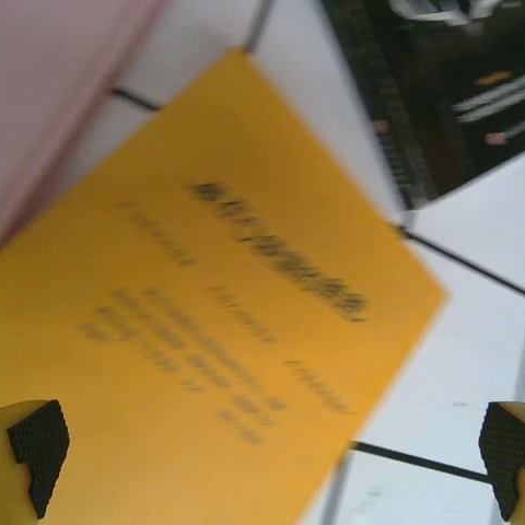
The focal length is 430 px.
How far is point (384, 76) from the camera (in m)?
0.193
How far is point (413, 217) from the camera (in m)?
0.210
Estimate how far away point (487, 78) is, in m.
0.216
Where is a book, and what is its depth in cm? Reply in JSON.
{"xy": [217, 308], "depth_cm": 15.4}
